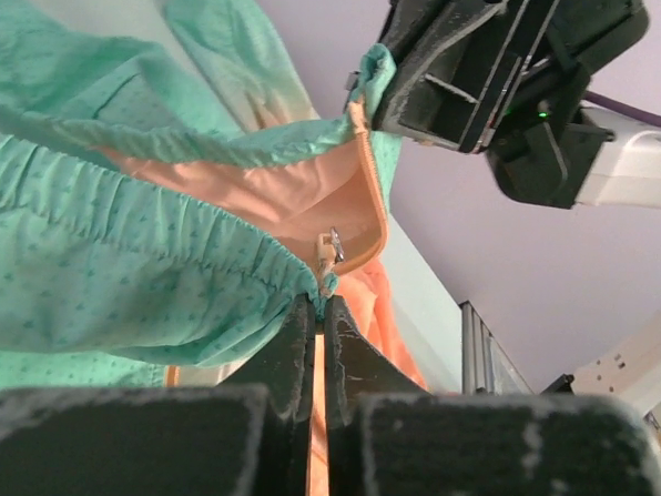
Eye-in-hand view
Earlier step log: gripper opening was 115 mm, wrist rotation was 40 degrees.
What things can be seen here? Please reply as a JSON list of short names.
["green patterned garment", "orange lining", "zipper", "black robot gripper", "gripper jaws", "white robot arm", "white table"]
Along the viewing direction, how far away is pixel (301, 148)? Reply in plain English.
It's roughly 172 millimeters from the lens.
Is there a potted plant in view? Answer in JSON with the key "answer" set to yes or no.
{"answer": "no"}
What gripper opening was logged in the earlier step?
115 mm
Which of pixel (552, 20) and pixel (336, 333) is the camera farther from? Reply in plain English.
Pixel (552, 20), I'd say.
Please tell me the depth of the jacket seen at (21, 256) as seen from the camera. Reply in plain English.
154 millimeters, roughly.
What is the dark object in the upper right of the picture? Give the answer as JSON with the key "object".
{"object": "black robot gripper"}
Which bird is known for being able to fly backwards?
The hummingbird
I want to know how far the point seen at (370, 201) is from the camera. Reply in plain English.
I'd say 174 millimeters.
